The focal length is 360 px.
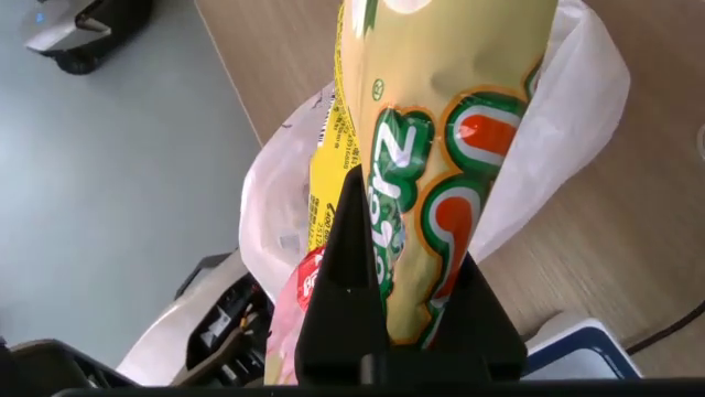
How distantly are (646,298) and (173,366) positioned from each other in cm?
104.0

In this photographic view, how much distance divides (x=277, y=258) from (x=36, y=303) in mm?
1599

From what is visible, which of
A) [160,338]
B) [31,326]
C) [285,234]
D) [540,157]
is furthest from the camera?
[31,326]

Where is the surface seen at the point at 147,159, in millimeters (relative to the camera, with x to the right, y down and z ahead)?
(-787, -154, 1387)

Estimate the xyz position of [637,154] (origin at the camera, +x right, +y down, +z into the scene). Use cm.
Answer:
(25.1, -3.9, 31.4)

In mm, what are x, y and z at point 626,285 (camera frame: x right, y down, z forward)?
(226, 70, 294)

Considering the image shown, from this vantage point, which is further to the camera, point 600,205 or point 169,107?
point 169,107

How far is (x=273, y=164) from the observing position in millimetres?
308

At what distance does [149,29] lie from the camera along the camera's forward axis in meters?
1.561

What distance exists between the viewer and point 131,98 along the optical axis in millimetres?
1485

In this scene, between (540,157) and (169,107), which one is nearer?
(540,157)

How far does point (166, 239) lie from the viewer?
1.280m

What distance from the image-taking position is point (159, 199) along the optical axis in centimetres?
133.0

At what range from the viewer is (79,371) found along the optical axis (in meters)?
0.489

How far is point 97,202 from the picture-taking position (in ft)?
4.599

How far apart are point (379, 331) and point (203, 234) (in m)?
1.290

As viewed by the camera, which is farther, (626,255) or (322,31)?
(322,31)

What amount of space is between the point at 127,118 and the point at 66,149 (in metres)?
0.315

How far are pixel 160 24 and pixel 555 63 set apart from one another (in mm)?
1760

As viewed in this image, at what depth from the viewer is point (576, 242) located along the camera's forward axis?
312mm

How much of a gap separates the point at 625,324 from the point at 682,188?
0.123 m

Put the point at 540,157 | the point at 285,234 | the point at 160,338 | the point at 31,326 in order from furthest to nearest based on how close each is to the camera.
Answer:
1. the point at 31,326
2. the point at 160,338
3. the point at 285,234
4. the point at 540,157

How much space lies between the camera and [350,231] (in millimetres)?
89
